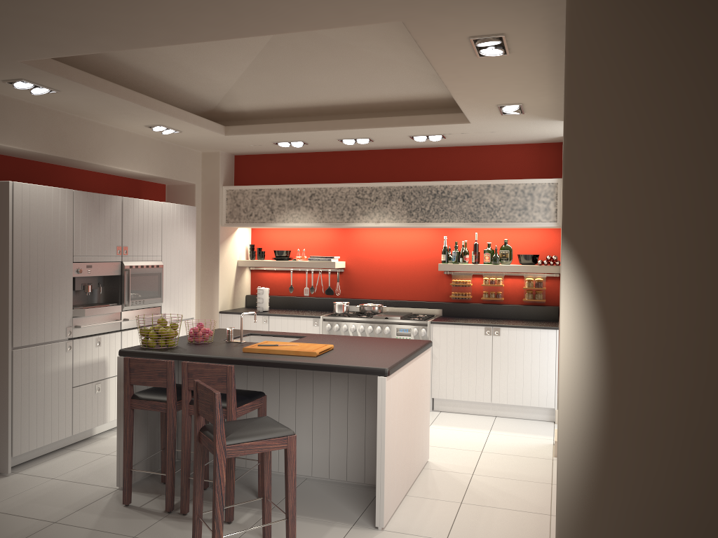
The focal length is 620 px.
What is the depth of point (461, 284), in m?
7.47
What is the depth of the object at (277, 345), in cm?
458.4
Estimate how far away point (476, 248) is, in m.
7.31
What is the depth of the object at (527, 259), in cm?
722.8
